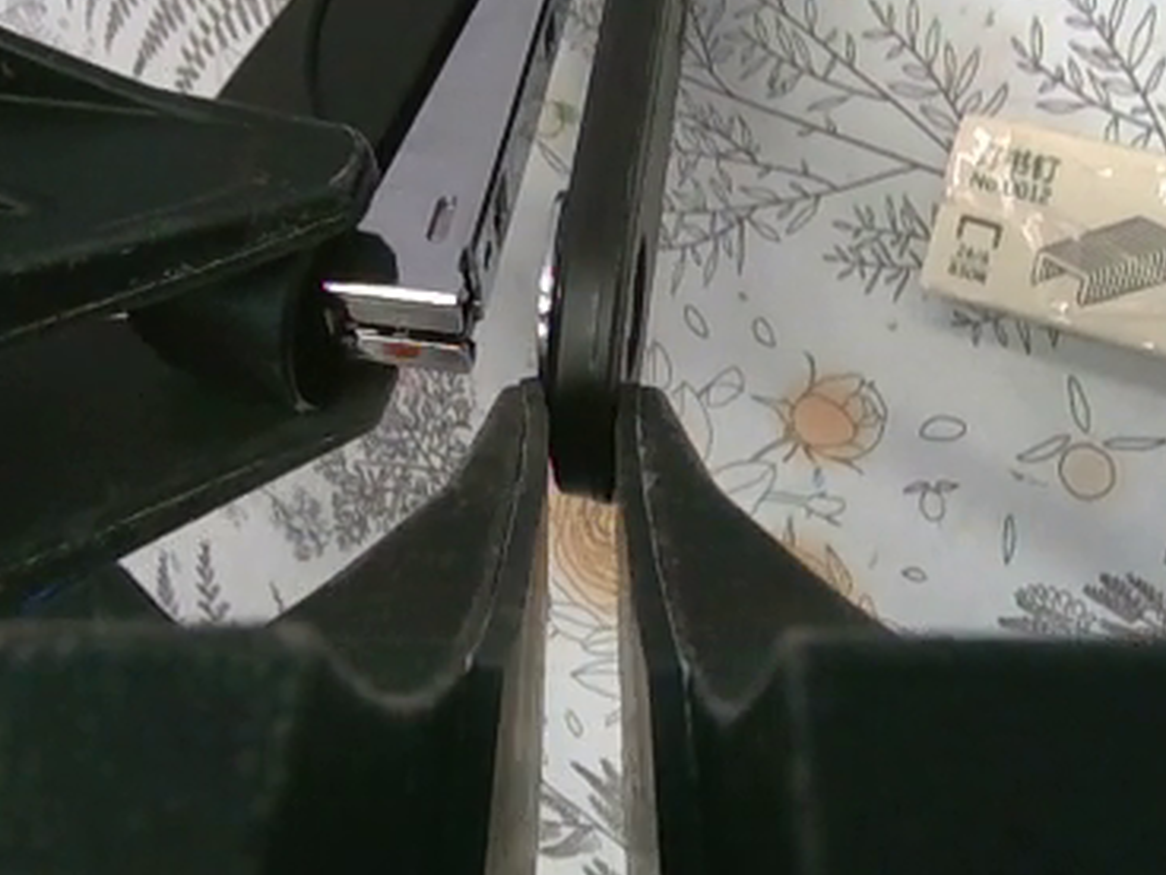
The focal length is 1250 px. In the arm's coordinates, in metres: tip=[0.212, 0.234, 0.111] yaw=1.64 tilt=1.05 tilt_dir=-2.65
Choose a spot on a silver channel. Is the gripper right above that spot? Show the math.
Silver channel: at (492, 115)
Going straight down, the gripper lands at: (904, 377)
Gap right in the image ≈ -0.019 m
Gap up in the image ≈ 0.038 m
Image right, in the arm's axes = (cos(yaw), sin(yaw)) = (cos(1.64), sin(1.64)) = (-0.069, 0.998)
Image up, in the arm's axes = (-sin(yaw), cos(yaw)) = (-0.998, -0.069)
Move = gap right * image right + gap up * image up = -0.019 * (-0.069, 0.998) + 0.038 * (-0.998, -0.069) = (-0.037, -0.022) m
Target = tip + move = (0.212, 0.234) + (-0.037, -0.022) = (0.175, 0.212) m
Distance to move = sqrt((-0.037)^2 + (-0.022)^2) = 0.043 m
Lined up (within 0.02 m)? 0.043 >= 0.02, so no
